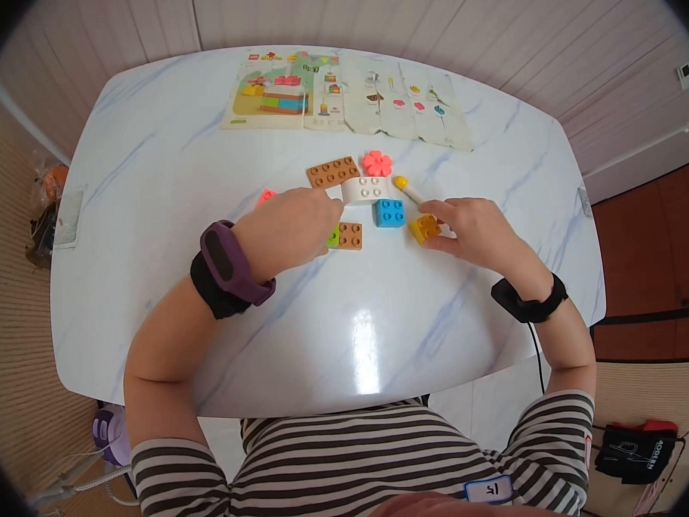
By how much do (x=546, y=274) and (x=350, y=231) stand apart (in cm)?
23.7

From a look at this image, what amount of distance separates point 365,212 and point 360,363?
0.615 feet

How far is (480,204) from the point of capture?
24.9 cm

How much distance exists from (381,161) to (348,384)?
0.945 ft

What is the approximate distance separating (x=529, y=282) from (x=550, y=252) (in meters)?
0.276

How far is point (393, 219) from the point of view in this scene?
32.3 cm

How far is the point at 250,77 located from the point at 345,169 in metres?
0.237

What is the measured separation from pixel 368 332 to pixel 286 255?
0.159 m

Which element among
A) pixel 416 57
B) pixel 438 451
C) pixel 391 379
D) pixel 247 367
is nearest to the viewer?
pixel 438 451

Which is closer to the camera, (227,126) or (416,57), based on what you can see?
(227,126)

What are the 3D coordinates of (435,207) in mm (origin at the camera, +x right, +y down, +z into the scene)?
(103, -58, 287)

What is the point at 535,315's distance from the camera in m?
0.247

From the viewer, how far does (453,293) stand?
345 millimetres

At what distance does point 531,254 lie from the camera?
23.7cm

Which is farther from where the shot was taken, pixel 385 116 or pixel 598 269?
pixel 598 269

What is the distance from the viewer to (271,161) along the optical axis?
0.321 m

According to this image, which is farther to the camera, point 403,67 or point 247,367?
point 403,67

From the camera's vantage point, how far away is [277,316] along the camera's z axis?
0.969 ft

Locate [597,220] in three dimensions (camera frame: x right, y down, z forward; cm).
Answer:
(152.3, -23.2, 103.5)

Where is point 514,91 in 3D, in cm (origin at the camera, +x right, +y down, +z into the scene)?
(45.5, -45.2, 49.7)

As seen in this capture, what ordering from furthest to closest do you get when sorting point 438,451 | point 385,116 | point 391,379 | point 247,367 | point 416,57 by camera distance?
point 416,57
point 385,116
point 391,379
point 247,367
point 438,451

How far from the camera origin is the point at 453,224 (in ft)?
0.862

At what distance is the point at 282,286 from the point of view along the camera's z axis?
302 millimetres
